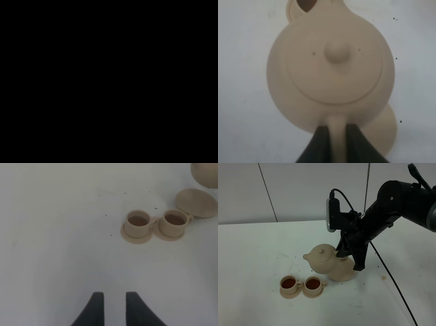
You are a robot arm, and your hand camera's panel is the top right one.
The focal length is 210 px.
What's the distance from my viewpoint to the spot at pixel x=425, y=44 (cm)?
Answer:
35.0 centimeters
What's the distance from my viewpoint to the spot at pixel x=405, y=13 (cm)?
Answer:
35.3 centimeters
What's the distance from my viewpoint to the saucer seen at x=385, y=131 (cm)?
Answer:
30.5 centimeters
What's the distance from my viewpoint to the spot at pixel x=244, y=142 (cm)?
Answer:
28.3 centimeters
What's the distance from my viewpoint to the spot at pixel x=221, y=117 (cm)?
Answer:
28.4 centimeters
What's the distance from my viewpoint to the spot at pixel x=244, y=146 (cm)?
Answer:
28.2 centimeters
